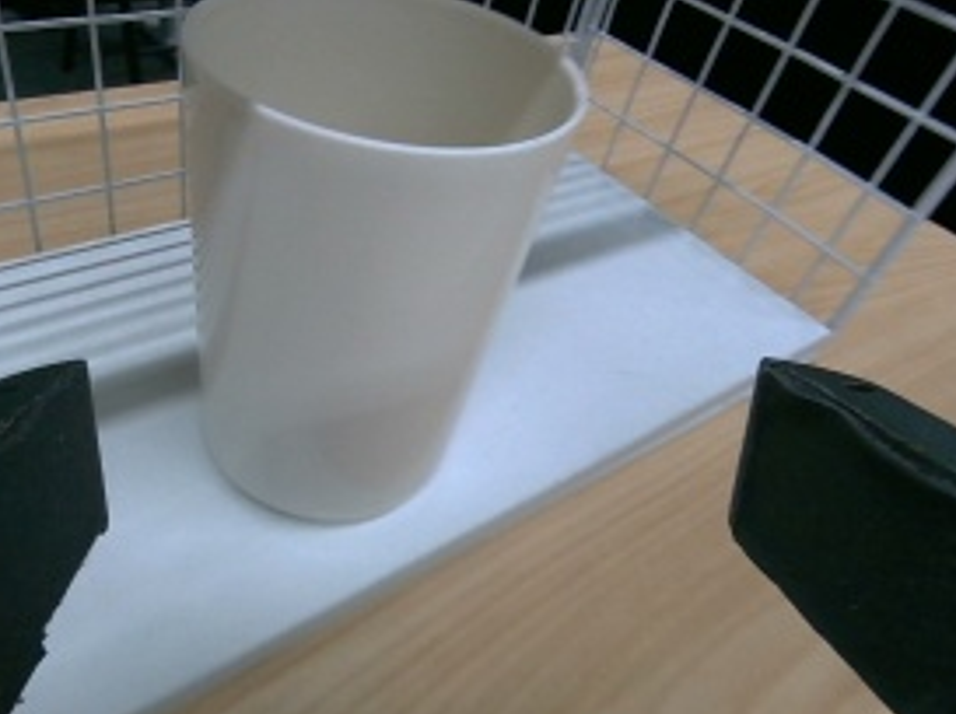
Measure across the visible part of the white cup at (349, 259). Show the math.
True size ≈ 6.5 cm
Opposite edges: (197, 259), (523, 259)
Size in the image = 523 - 197 = 326 px
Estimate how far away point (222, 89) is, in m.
0.120
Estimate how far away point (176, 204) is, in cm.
29.9
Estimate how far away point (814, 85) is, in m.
0.682
